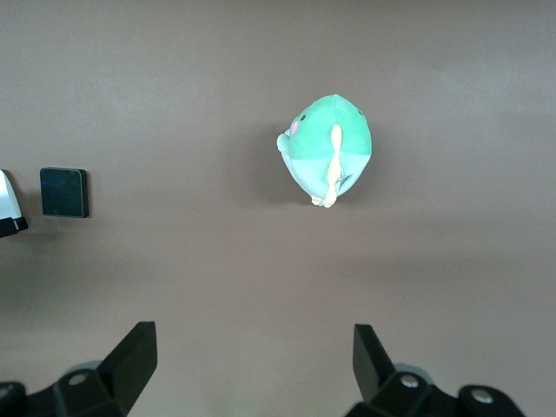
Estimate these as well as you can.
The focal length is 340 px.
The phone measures 80 mm across.
